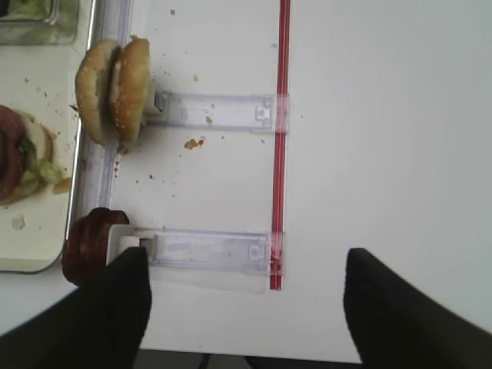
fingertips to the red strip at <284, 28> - 31.4 centimetres
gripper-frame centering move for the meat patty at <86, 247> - 12.3 centimetres left / 8.6 centimetres down
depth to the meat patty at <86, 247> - 28.9 centimetres
